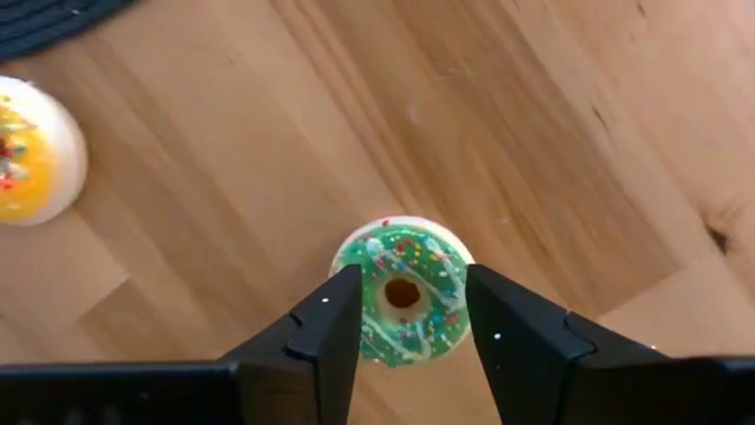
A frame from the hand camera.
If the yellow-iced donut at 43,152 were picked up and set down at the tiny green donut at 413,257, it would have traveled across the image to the right.
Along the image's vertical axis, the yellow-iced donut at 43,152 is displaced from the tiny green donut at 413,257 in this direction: up.
